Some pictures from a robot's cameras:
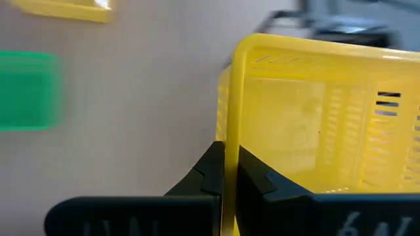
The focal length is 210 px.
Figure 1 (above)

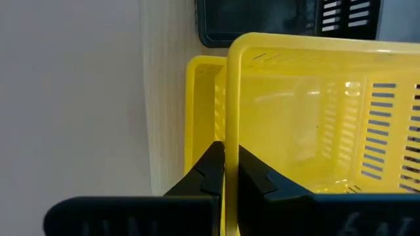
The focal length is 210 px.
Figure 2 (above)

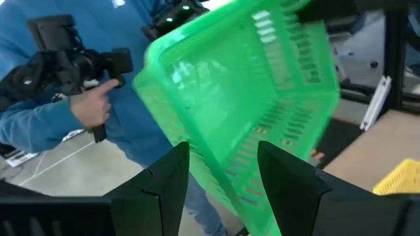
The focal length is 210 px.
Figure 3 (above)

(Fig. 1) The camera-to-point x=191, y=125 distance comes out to 41.4cm.
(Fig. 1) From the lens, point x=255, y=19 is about 50.6cm away.
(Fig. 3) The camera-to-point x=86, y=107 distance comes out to 45.8cm.
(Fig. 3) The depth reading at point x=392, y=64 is 54.6cm.
